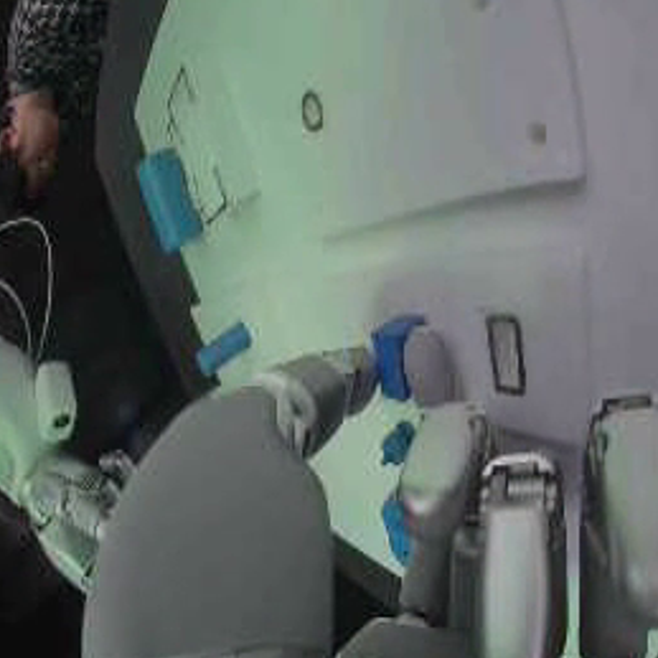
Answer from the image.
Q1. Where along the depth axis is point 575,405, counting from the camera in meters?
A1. 0.087 m

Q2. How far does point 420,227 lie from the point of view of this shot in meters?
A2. 0.114 m

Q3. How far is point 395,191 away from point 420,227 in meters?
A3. 0.013 m

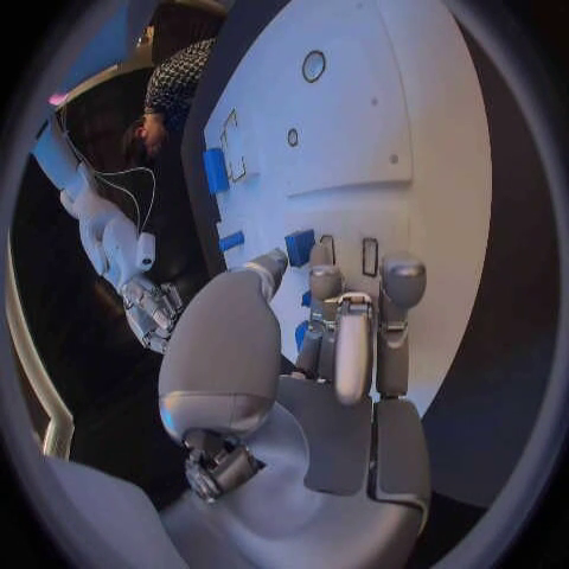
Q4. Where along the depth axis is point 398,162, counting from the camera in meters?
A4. 0.069 m

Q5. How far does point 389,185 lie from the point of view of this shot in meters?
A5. 0.081 m

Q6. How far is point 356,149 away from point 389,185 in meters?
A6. 0.028 m

